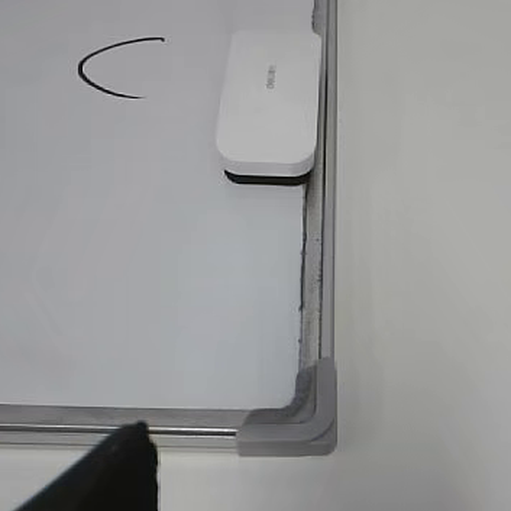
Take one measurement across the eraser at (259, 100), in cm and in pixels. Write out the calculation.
Real span ~ 6.1 cm
Opposite edges: (220, 99), (317, 103)
Span in the image = sqrt((317 - 220)**2 + (103 - 99)**2) = 97 px
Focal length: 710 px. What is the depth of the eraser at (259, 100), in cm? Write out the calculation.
Distance from the camera = focal length * real span / span in the image = 710 * 6.1 / 97 = 44.6 cm
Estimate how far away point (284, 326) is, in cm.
38.1
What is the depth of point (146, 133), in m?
0.463
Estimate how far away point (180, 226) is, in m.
0.419
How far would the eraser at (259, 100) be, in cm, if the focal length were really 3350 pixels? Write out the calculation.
Distance from the camera = focal length * real span / span in the image = 3350 * 6.1 / 97 = 210.7 cm
